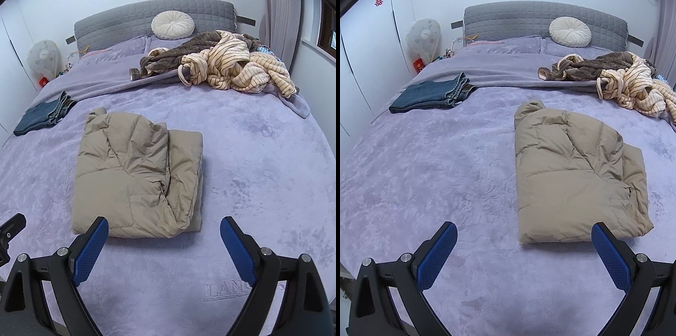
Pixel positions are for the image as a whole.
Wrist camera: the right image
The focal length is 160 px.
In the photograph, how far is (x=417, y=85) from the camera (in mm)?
708

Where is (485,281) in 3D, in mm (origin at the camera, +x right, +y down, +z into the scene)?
(-50, 221, 260)

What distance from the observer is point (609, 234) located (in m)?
0.080

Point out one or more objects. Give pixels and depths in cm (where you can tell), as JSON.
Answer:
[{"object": "round white cushion", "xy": [570, 32]}, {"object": "tan puffer jacket", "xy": [575, 175], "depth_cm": 27.7}, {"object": "purple bed cover", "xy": [431, 168], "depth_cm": 42.6}]

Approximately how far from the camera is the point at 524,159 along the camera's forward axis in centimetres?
33.6

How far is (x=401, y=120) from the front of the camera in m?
0.580

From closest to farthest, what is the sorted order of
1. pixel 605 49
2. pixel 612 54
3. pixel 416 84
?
pixel 612 54 → pixel 416 84 → pixel 605 49

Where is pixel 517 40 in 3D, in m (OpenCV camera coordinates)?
(0.052, -1.156, 1.132)

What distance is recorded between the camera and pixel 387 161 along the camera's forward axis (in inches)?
18.21

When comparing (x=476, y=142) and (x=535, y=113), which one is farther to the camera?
(x=476, y=142)

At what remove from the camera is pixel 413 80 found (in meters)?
0.807

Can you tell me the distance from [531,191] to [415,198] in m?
0.309

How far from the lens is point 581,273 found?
24.8 centimetres

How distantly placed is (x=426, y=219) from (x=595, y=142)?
41.8cm

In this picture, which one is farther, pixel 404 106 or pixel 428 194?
pixel 404 106

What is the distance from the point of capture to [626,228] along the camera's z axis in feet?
0.674

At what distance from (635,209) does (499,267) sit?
0.958ft

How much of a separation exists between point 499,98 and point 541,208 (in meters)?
0.498
